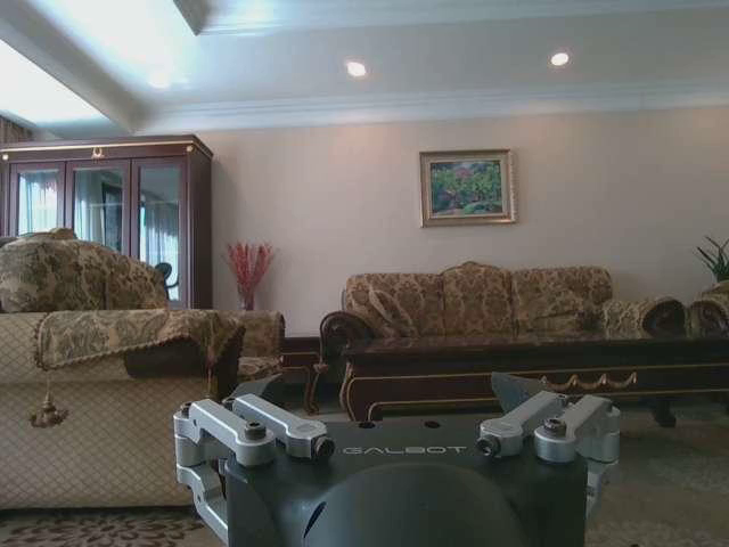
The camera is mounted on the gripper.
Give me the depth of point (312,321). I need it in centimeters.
about 364.0 centimeters

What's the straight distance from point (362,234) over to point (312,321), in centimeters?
about 82.5 centimeters

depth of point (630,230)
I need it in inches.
about 143.4 inches

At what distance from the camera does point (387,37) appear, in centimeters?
about 298.2 centimeters

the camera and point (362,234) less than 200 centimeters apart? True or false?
false

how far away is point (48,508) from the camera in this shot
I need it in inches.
about 58.4 inches

